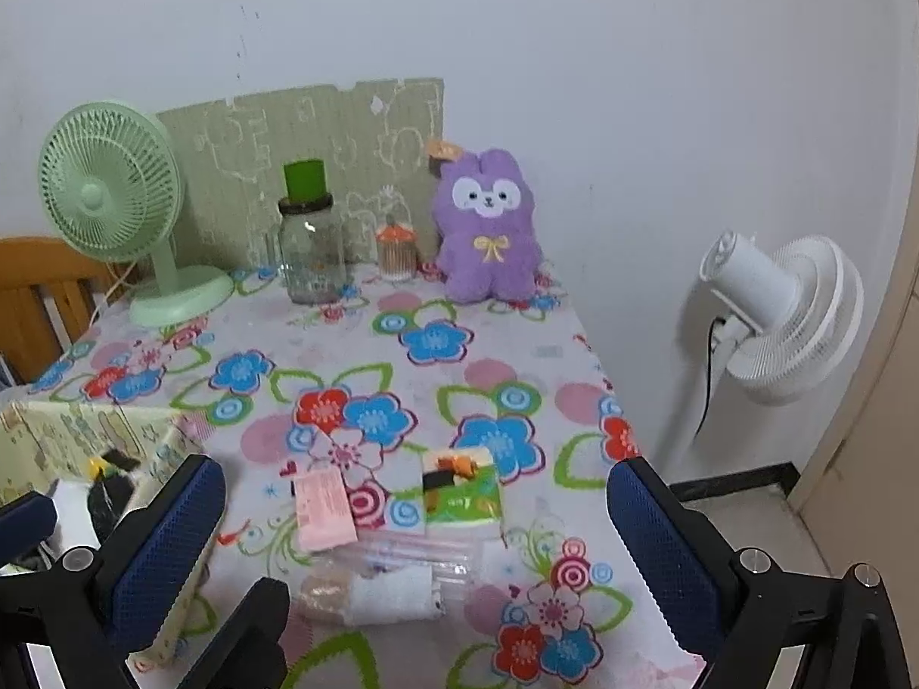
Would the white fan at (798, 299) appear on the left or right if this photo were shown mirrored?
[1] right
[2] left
2
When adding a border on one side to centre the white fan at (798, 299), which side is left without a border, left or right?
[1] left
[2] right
1
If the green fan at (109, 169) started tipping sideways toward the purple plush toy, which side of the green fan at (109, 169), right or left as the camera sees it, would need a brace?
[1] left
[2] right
2
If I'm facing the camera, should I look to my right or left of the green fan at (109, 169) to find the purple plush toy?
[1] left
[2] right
1
